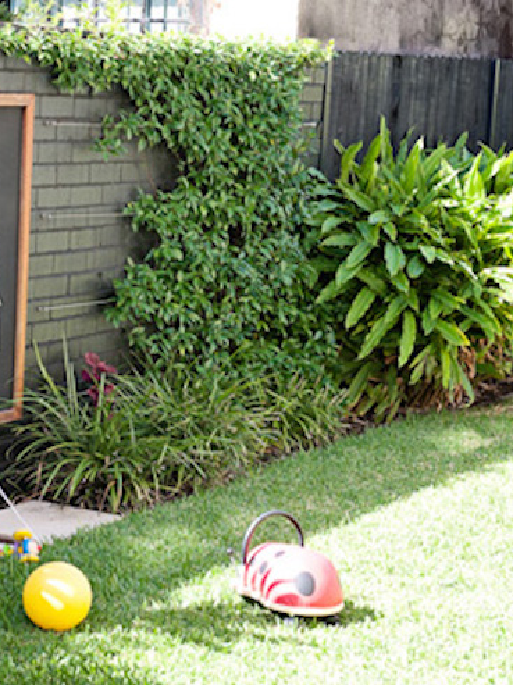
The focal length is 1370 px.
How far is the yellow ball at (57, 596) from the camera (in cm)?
452.0
